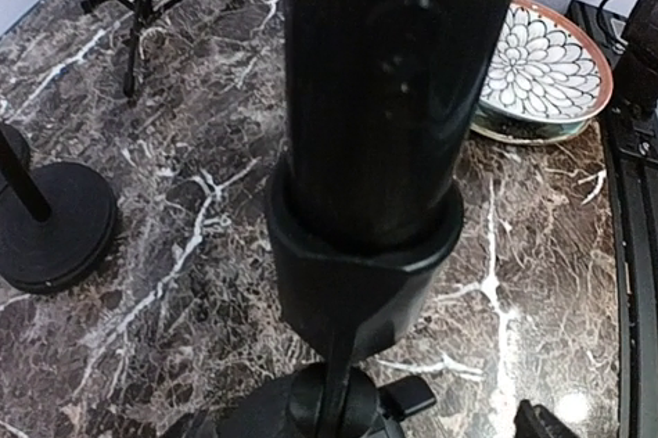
fingertips to the clip @ 363,252 along approach axis ... 0.013m
fingertip-to-mic @ 402,31 distance ... 0.081m
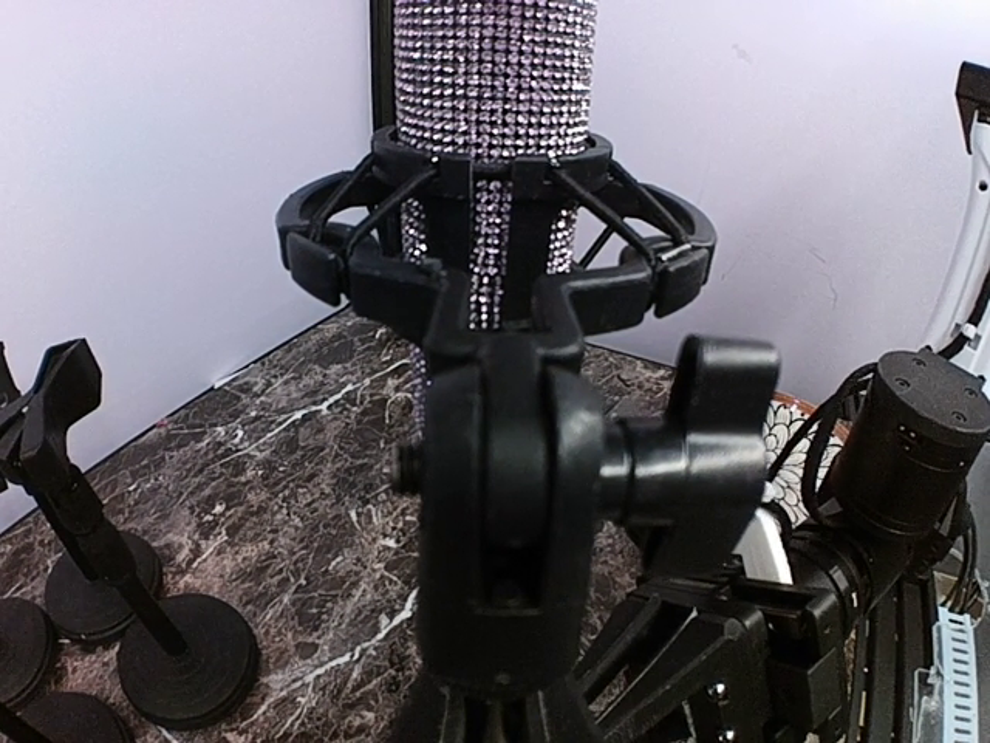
fingertip-to-stand @ 495,465 distance ... 0.065m
